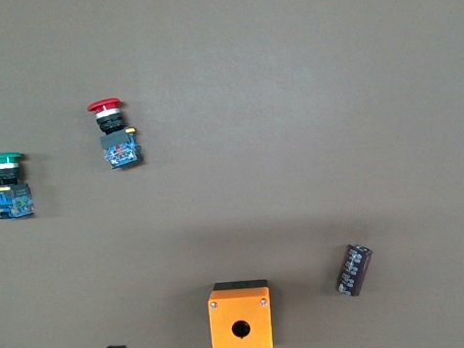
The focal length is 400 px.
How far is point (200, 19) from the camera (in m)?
0.465
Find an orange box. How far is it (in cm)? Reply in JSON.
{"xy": [240, 304], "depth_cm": 46.5}
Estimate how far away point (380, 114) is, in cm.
49.3
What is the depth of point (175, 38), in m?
0.468
